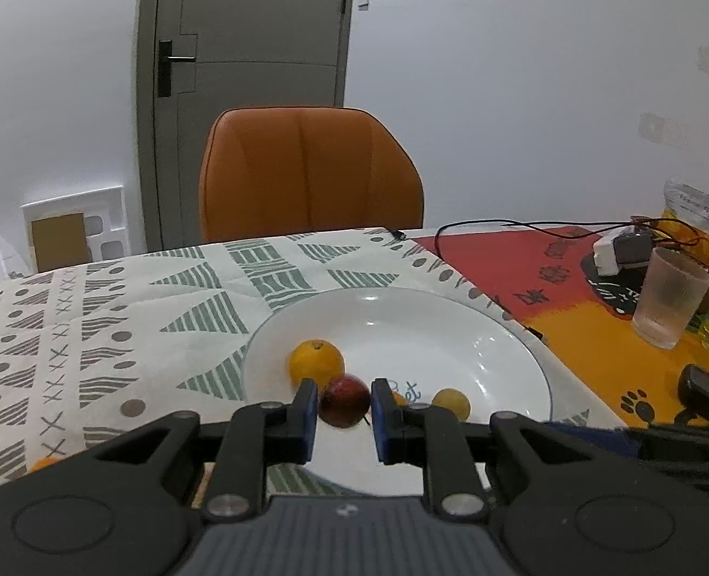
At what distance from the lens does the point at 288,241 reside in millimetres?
509

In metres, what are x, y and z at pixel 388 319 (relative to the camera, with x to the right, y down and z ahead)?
(0.028, 0.026, 0.331)

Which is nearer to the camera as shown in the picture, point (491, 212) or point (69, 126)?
point (491, 212)

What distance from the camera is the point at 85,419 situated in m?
0.213

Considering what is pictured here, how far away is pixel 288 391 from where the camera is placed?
258 mm

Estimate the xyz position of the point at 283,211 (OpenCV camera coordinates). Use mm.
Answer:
(-136, -147, 748)

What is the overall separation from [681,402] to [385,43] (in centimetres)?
146.1

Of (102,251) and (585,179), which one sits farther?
(102,251)

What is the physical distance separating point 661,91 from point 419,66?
832 mm

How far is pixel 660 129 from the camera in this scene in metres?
0.568

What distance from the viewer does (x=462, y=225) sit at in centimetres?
65.6

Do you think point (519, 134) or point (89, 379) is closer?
point (89, 379)

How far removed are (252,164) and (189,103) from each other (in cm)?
96.9

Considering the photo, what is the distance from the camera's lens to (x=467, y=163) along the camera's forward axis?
3.607 feet

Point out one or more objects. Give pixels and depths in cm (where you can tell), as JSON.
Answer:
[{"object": "white plate", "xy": [511, 348], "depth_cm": 28.8}, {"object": "small dark red fruit", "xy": [345, 400], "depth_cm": 13.4}, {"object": "yellowish fruit", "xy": [452, 403]}, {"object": "frosted glass", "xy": [670, 305]}, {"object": "orange chair", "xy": [310, 171], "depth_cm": 78.4}]

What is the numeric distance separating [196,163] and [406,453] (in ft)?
5.370

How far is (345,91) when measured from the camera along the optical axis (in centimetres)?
162.8

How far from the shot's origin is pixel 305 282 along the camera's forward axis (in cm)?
41.3
